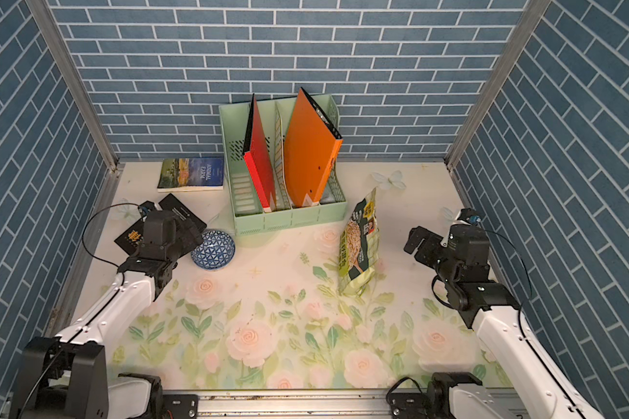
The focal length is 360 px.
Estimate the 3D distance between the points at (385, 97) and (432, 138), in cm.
26.1
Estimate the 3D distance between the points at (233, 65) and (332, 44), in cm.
27.4
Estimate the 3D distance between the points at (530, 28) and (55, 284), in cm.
138.5
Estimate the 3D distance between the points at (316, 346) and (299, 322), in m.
0.07
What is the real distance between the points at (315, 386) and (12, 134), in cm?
86.7
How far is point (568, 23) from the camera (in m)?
0.79
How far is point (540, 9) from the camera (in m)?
0.86
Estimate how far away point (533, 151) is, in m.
0.90
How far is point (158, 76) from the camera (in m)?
1.02
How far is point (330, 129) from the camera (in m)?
0.87
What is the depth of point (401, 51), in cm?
96.4
